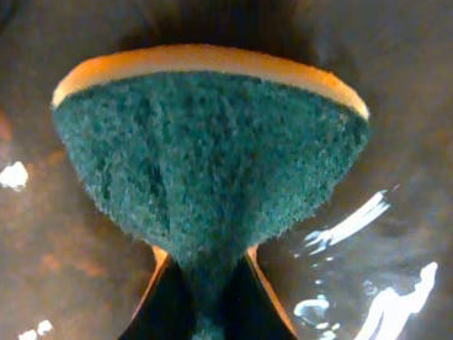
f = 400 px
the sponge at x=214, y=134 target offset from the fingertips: 0.001 m right; 0.035 m up; 0.002 m back
